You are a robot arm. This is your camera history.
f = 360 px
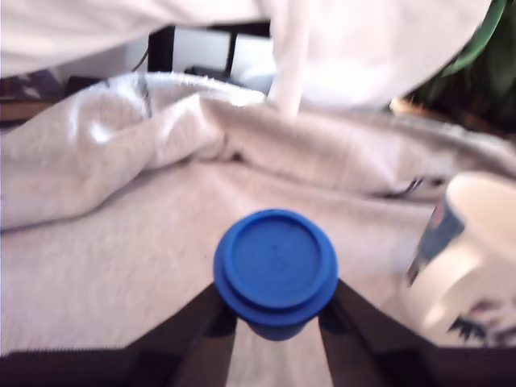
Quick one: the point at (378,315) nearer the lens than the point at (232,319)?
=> yep
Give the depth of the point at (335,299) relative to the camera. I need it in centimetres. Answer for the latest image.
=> The point at (335,299) sits about 10.2 centimetres away.
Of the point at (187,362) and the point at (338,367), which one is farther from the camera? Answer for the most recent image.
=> The point at (338,367).
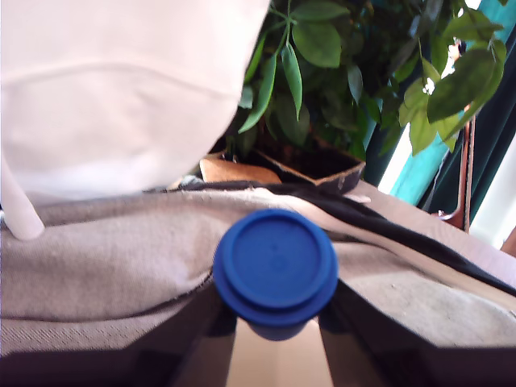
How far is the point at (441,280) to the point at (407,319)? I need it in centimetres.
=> Roughly 8.1 centimetres.
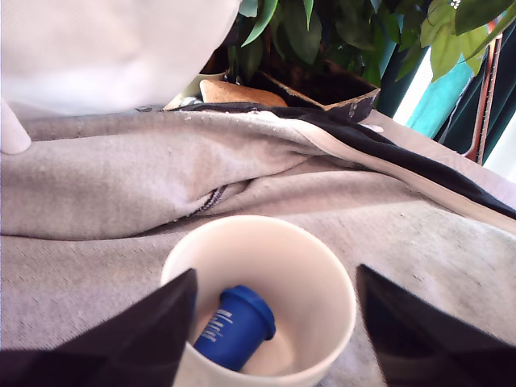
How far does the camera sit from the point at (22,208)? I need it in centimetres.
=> The depth is 21.4 centimetres.
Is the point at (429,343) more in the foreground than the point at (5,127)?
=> yep
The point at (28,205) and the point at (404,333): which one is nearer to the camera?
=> I'd say the point at (404,333).
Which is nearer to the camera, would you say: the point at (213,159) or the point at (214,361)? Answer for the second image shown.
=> The point at (214,361) is nearer.
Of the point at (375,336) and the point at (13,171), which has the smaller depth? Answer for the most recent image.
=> The point at (375,336), it seems.
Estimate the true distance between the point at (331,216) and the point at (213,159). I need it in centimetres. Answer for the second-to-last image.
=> Around 18.7 centimetres, point to point.
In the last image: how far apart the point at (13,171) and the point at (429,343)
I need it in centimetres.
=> About 22.9 centimetres apart.
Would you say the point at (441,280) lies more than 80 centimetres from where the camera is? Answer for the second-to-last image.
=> nope
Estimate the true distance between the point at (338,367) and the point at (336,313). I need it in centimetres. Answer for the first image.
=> About 1.6 centimetres, straight-line.
